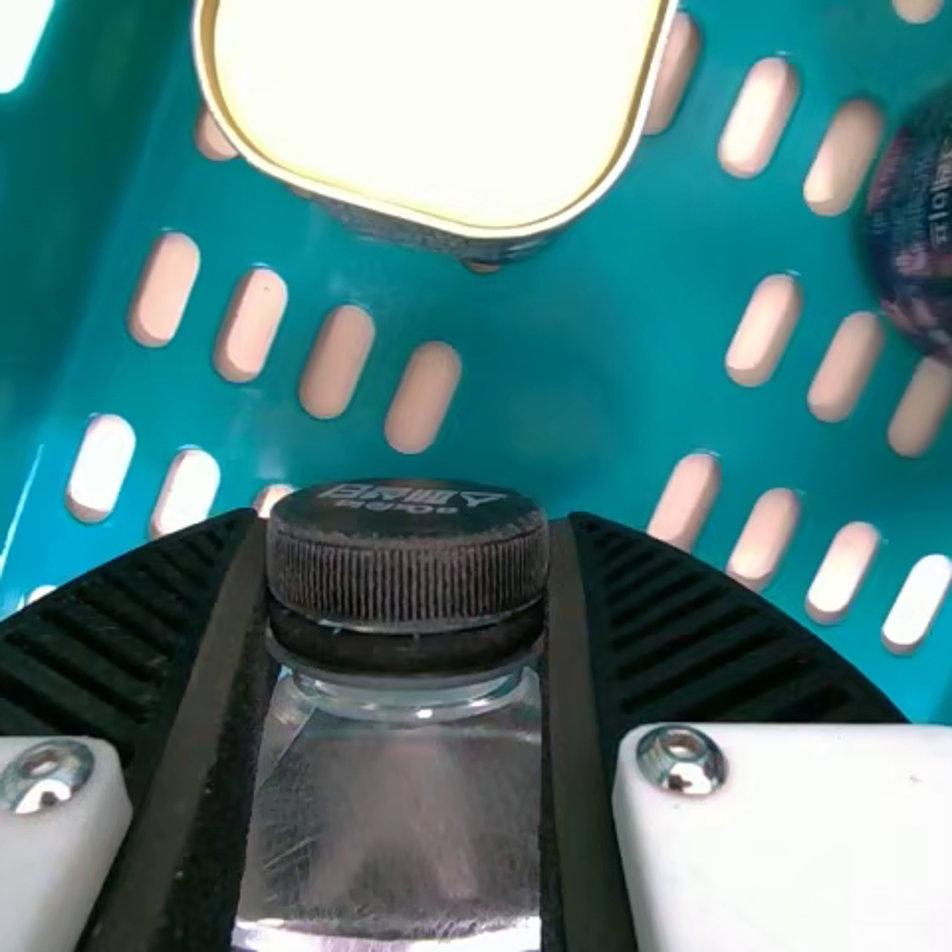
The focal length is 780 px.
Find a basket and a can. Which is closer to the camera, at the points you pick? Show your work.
Basket: at (6, 352), depth ≈ 13.3 cm
Can: at (457, 129), depth ≈ 9.5 cm
Depths: 9.5 < 13.3
Closer: can
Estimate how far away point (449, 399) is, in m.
0.15
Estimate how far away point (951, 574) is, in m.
0.16
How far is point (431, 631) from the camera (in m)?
0.10
